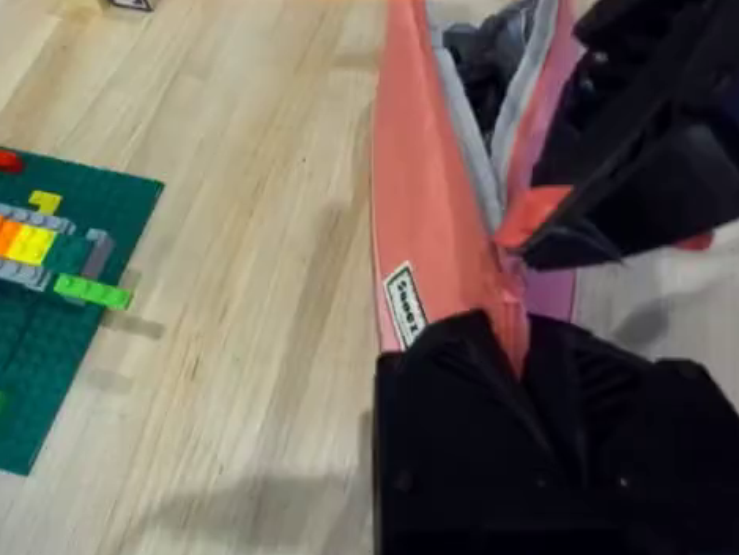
**Can you measure pixel (484, 150) to the zipper at (530, 213)?**
3.2 cm

**Is it the case that pixel (334, 71) is closer to the camera than the zipper at (530, 213)?**
No

**Between pixel (314, 98) and pixel (412, 175), how far is it?**
15.5 cm

**Depth reading at pixel (265, 182)?**
32.1 cm

